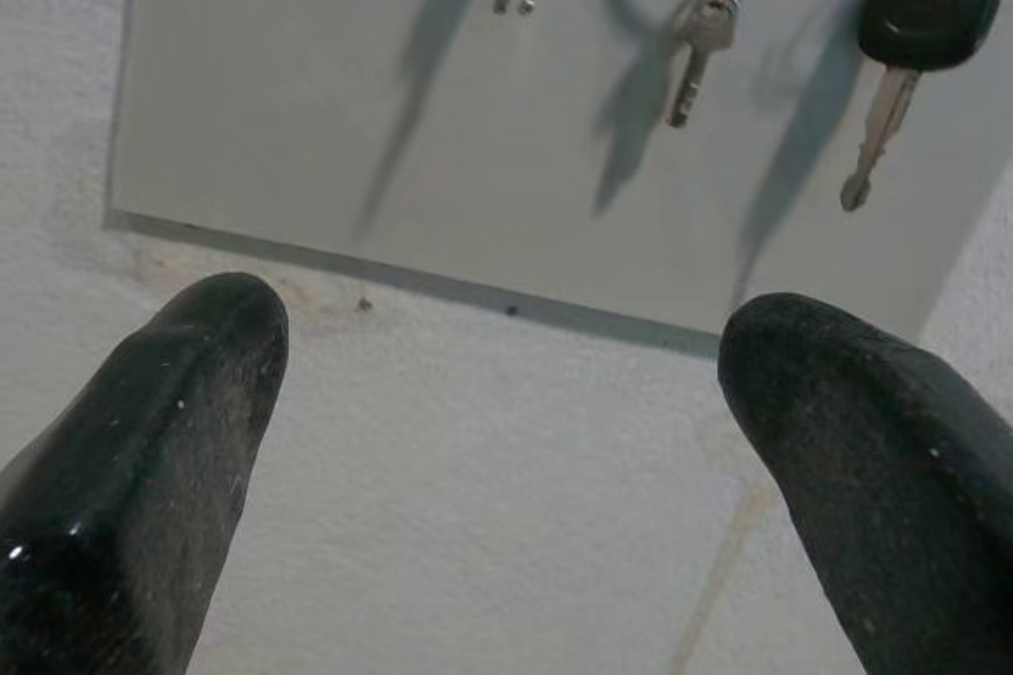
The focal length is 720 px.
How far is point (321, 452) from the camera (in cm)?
28.4
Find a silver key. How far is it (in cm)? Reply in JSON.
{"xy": [898, 88], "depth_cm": 22.9}
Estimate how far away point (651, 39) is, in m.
0.223
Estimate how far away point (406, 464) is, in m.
0.287
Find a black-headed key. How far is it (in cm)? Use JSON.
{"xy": [929, 11], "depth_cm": 21.4}
